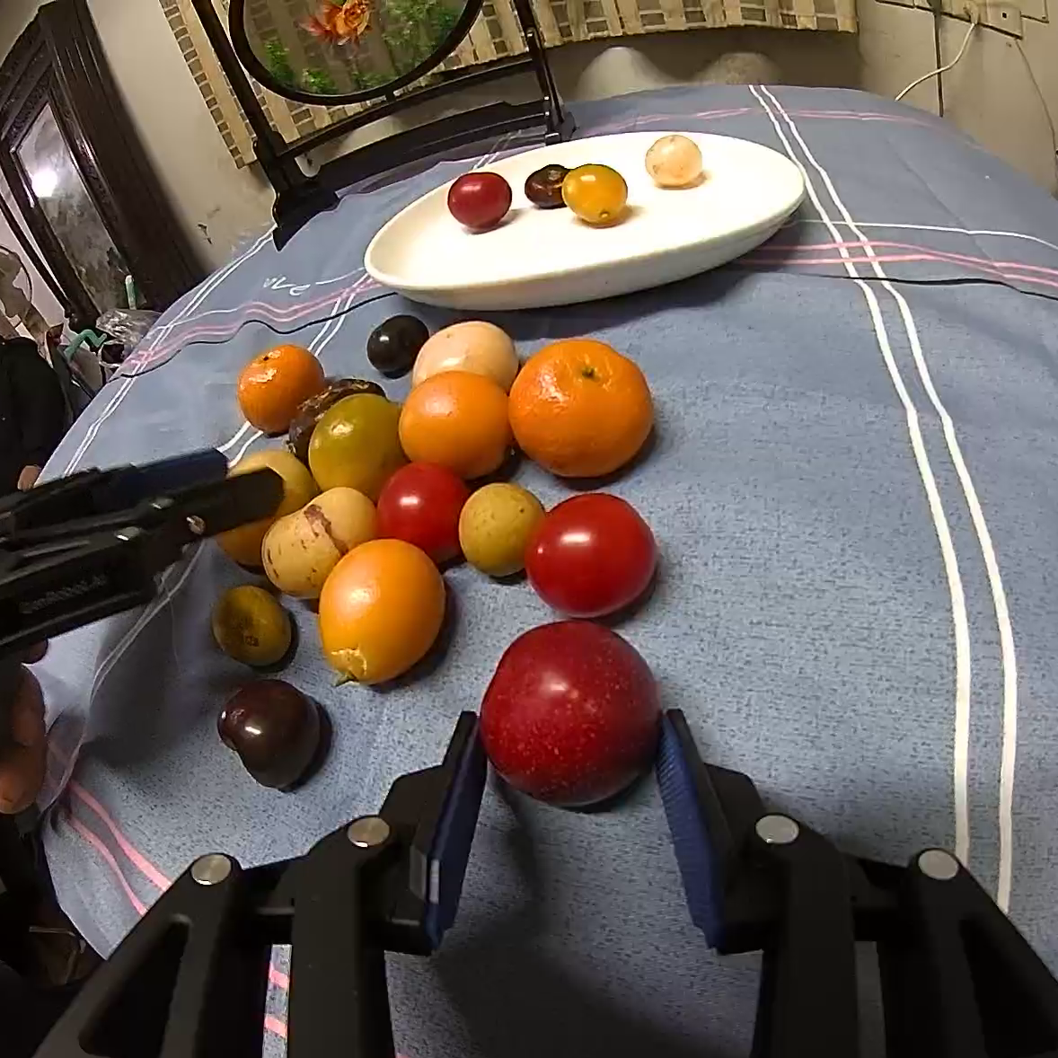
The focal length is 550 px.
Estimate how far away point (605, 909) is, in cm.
10.7
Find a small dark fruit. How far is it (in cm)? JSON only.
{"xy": [394, 342], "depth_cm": 23.4}
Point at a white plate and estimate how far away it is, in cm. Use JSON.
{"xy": [744, 192], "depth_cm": 25.9}
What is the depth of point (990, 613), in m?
0.116
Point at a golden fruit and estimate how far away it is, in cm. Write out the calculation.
Location: (499, 521)
Endpoints: (479, 569), (514, 485)
Size in pixels = √((514 - 479)² + (569 - 485)²) = 91 px
Physical size ≈ 2.6 cm
Depth = focal length × physical size / size in pixels = 550 × 2.6 / 91 = 15.7 cm
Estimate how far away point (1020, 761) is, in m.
0.097
